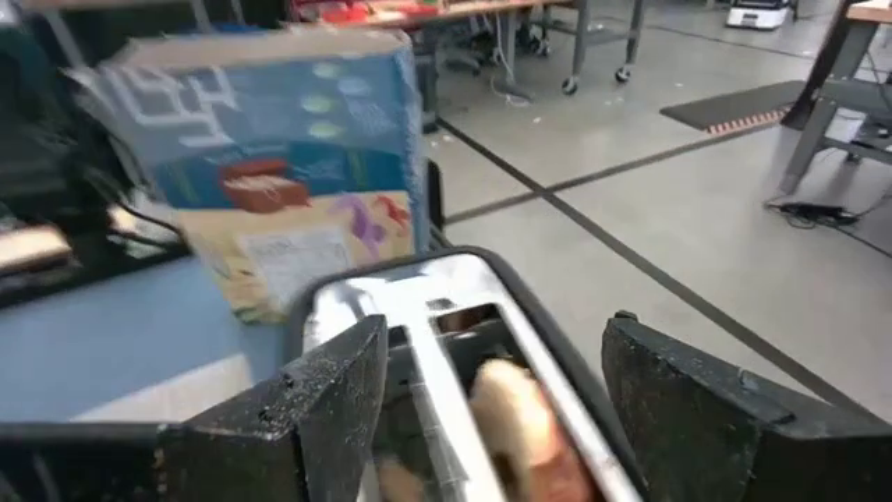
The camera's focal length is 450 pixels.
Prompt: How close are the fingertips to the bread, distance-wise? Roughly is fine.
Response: 6 cm

